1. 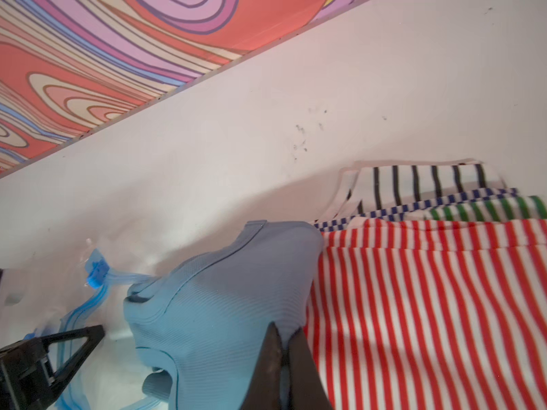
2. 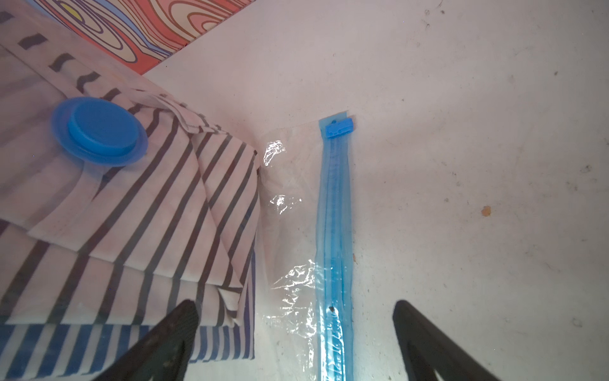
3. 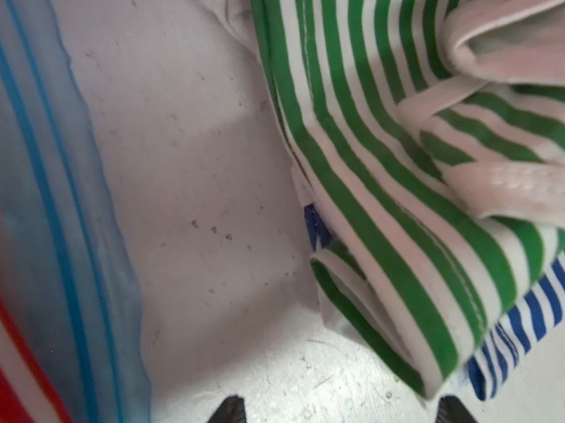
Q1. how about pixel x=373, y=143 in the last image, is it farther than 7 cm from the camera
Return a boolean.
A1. true

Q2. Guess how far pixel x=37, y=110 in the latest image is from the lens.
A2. 11.7 cm

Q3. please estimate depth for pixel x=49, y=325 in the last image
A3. 12.0 cm

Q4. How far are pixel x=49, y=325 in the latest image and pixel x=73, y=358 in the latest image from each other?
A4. 1.1 cm

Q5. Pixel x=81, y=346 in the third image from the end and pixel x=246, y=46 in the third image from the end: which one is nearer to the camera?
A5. pixel x=81, y=346 in the third image from the end

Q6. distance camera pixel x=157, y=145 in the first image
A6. 39.2 cm

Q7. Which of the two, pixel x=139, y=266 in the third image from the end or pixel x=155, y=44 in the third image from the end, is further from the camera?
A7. pixel x=155, y=44 in the third image from the end

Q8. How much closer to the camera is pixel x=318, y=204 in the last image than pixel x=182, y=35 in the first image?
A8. 26.4 cm

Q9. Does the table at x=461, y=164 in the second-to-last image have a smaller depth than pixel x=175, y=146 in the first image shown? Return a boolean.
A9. true

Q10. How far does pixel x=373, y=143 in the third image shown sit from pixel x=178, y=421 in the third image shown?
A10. 10.2 cm

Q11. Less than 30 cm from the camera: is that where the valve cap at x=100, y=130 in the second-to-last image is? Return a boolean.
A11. true

